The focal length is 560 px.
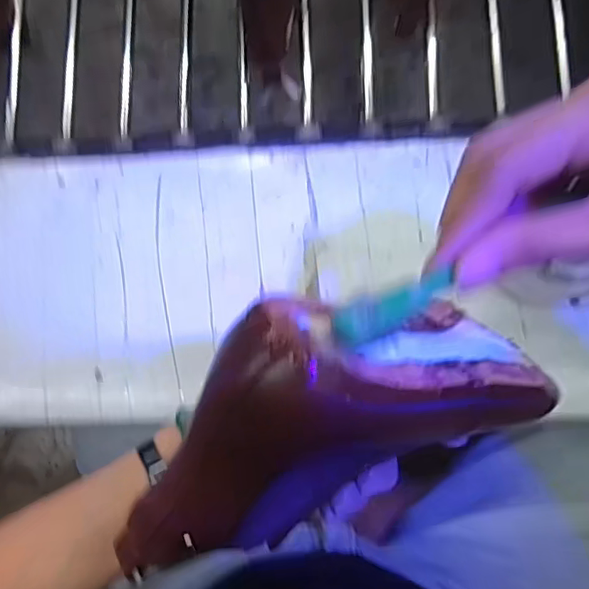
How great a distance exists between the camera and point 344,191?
1.660 feet

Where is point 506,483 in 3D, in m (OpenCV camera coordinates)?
(0.181, 0.172, 0.542)

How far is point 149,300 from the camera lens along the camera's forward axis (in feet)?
1.524

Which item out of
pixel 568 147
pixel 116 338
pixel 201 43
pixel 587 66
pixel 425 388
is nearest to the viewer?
pixel 568 147

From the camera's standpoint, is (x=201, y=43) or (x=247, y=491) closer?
(x=247, y=491)

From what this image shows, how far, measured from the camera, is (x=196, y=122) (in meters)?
0.730

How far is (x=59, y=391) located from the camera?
0.436 metres

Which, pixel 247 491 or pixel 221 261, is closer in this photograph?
pixel 247 491

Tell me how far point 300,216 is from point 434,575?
0.334 meters

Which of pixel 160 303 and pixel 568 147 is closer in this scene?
pixel 568 147

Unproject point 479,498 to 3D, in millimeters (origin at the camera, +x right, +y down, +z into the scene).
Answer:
(159, 187, 542)

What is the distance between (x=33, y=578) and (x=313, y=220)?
346 mm

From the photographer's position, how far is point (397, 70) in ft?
2.457

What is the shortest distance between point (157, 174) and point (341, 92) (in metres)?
0.344

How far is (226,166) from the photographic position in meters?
0.501

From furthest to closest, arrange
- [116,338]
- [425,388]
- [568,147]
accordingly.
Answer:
[116,338]
[425,388]
[568,147]

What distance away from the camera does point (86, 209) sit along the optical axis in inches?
18.82

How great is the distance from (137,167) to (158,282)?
10.6 centimetres

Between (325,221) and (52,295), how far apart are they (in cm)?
24.1

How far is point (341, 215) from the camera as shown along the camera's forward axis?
50.0 centimetres

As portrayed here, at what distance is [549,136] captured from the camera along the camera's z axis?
0.212 meters

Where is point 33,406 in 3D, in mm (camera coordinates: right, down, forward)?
(-218, 93, 430)

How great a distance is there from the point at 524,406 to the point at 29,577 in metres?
0.275
